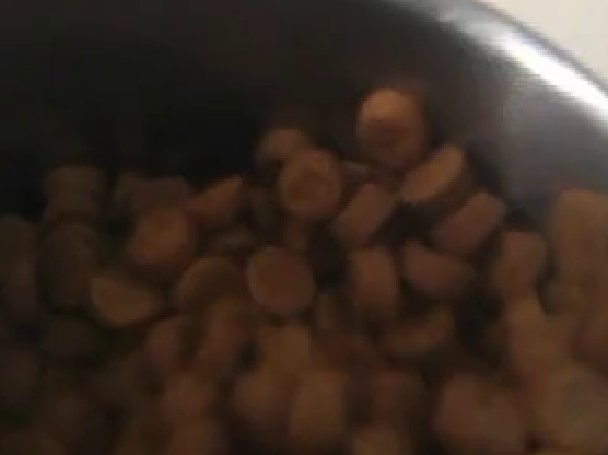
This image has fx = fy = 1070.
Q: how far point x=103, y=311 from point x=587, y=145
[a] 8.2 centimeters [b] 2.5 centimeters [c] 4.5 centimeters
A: [c] 4.5 centimeters
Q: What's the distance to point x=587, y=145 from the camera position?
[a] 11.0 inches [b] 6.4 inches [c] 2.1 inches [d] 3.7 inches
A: [d] 3.7 inches
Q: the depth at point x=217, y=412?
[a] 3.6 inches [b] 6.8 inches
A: [a] 3.6 inches
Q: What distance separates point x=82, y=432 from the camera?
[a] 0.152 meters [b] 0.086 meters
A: [b] 0.086 meters
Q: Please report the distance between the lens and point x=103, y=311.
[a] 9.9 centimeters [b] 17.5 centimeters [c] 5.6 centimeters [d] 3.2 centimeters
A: [a] 9.9 centimeters
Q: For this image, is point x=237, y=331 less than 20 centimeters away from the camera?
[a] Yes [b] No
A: [a] Yes
